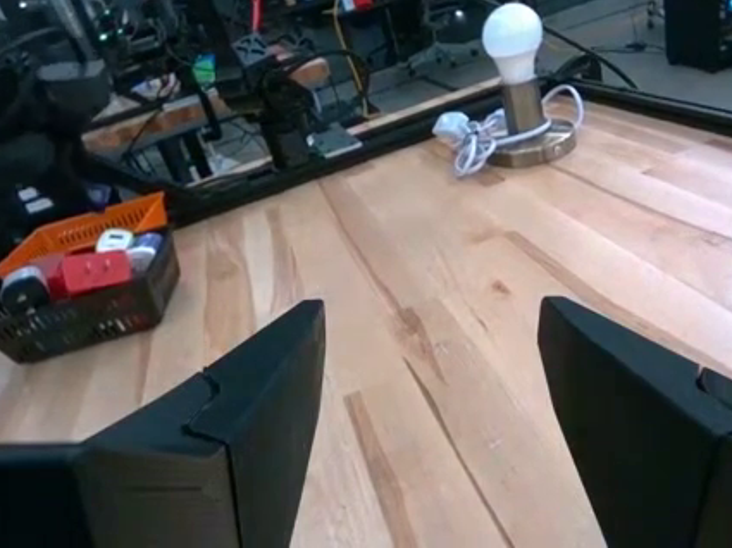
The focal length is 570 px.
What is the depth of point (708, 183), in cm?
44.9
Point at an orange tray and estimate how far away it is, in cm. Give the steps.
Position in the image: (71, 235)
Endpoints: (5, 257), (164, 207)
Span in pixels = sqrt((164 - 5)^2 + (257 - 207)^2) = 167 px
Actual span ≈ 16.7 cm
Distance = focal length * actual span / span in pixels = 570 * 16.7 / 167 = 57.0 cm
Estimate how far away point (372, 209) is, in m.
0.580
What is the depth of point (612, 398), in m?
0.079
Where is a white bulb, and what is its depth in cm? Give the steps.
Position in the image: (515, 24)
Endpoints: (512, 4), (512, 83)
Span in pixels = 83 - 4 = 79 px
Actual span ≈ 8.0 cm
Distance = focal length * actual span / span in pixels = 570 * 8.0 / 79 = 57.7 cm
